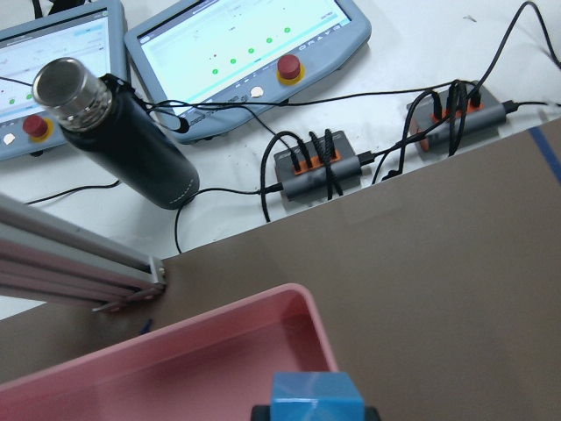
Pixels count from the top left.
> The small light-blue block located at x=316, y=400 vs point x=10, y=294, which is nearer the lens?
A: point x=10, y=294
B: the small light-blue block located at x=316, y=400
B
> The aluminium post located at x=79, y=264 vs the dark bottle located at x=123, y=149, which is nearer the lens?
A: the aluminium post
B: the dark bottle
A
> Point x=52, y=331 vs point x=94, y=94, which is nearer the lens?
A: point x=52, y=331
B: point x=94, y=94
B
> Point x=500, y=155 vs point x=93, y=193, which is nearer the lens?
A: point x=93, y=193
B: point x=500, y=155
B
